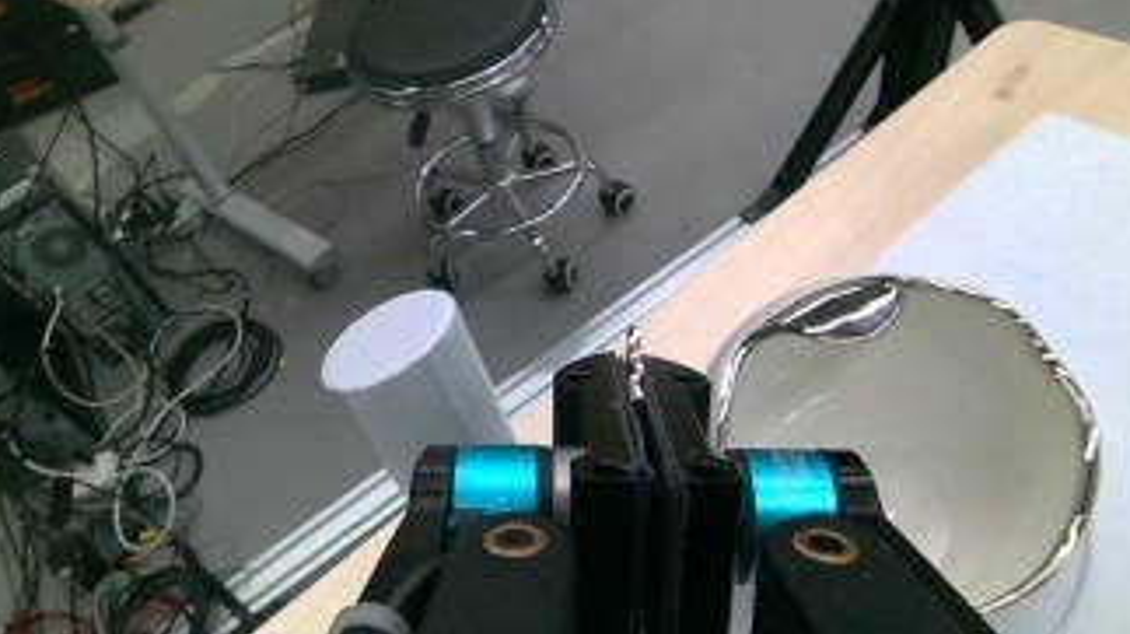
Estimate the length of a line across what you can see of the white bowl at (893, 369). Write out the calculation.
True size ≈ 12.4 cm
Opposite edges: (762, 313), (1085, 516)
Size in the image = √((1085 - 762)² + (516 - 313)²) = 381 px
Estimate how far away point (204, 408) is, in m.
1.357
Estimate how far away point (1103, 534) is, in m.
0.312
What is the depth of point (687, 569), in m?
0.081
